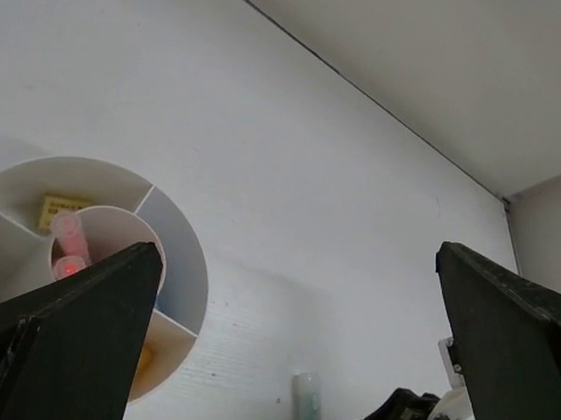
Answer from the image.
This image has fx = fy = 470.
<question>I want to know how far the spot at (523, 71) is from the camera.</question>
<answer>Around 70.6 cm</answer>
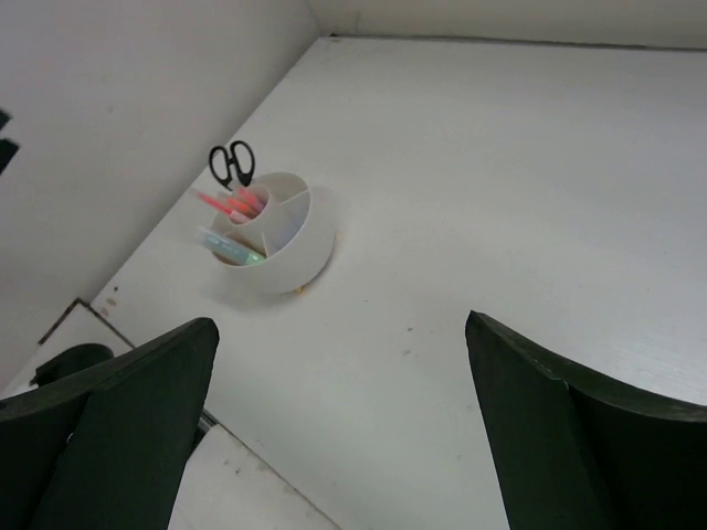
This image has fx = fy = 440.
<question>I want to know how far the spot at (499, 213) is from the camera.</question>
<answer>Around 53.3 cm</answer>
